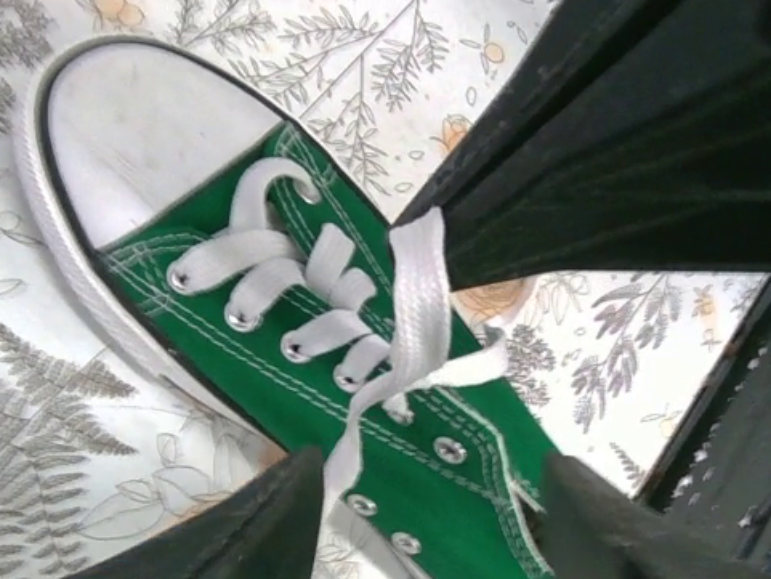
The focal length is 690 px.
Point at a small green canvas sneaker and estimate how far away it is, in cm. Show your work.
Location: (241, 271)
Opposite edges: (42, 76), (540, 507)
Apparent size = √((540 − 42)² + (507 − 76)²) = 659 px
True size ≈ 18.8 cm
Depth = focal length × true size ÷ apparent size = 690 × 18.8 ÷ 659 = 19.7 cm
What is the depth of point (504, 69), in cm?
29.6
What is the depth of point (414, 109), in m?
0.276
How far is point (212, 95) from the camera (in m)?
0.204
